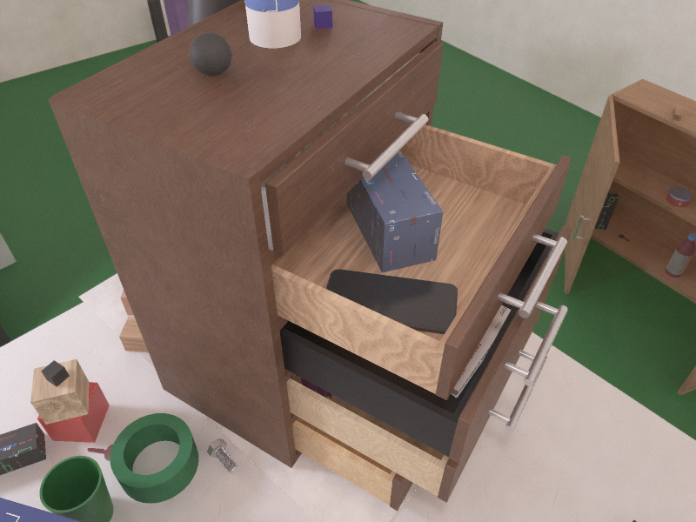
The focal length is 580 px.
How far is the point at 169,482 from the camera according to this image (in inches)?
30.68

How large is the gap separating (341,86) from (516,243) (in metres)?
0.24

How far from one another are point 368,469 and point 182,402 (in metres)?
0.33

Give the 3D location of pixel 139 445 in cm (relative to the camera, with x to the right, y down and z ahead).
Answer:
(-30.2, 26.7, 84.5)

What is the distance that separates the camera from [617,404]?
2.985ft

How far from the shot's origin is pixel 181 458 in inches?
31.37

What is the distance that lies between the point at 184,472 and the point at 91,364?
0.29 meters

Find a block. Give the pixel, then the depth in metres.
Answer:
[55,373], 0.784 metres

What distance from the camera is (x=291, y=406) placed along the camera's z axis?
2.495ft

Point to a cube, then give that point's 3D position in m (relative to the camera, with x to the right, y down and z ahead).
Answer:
[61, 396], at (-0.387, 0.183, 0.786)

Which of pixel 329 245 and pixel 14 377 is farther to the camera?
pixel 14 377

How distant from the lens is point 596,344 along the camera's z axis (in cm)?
208.4

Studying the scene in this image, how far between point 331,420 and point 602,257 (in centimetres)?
201.0

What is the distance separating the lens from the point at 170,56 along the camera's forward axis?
642 mm

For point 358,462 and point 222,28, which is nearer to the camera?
point 222,28

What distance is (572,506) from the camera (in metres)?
0.80

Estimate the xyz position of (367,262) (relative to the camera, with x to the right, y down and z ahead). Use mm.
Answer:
(23, 2, 689)

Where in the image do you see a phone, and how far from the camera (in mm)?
(399,298), 636 mm

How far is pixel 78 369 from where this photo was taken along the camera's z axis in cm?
82.7

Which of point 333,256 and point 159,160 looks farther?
point 333,256
